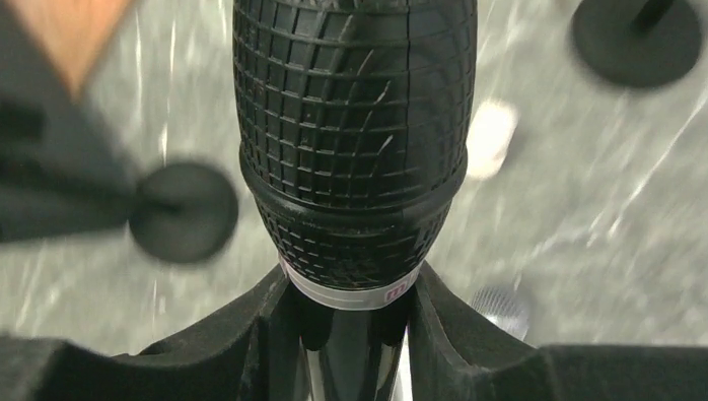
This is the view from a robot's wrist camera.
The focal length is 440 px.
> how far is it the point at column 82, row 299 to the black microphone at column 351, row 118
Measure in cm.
It comes to 47.2 centimeters.
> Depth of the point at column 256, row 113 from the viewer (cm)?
Roughly 8.1 centimeters from the viewpoint.
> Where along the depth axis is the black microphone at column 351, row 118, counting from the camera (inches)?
2.9 inches from the camera.
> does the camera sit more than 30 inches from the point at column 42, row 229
Nope.
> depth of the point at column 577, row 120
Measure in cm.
That's 38.0 centimeters.
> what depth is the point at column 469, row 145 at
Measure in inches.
It's about 13.9 inches away.
